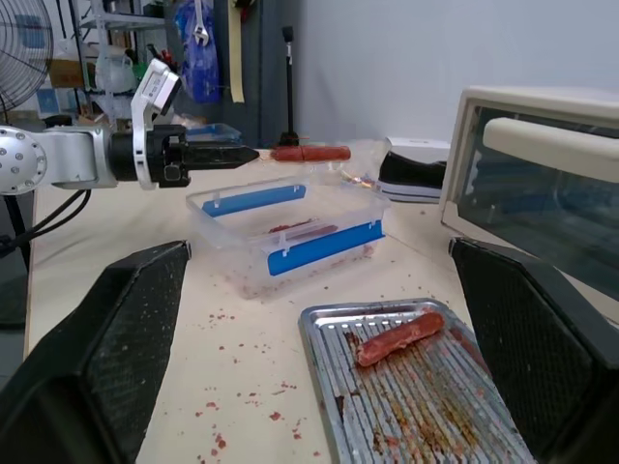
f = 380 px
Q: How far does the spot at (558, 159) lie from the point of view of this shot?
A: about 0.304 m
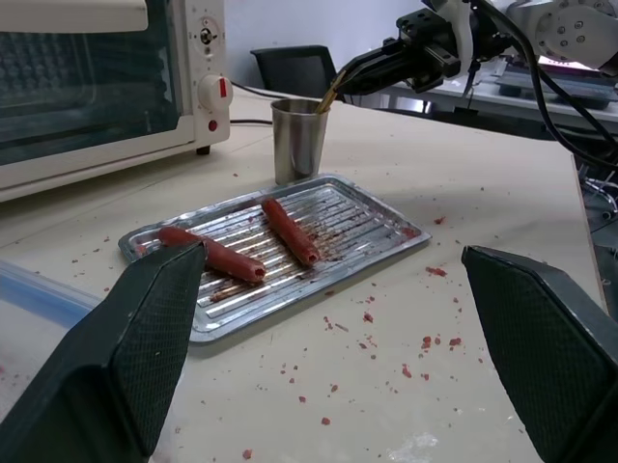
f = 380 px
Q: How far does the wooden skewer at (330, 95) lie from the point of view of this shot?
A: about 0.362 m
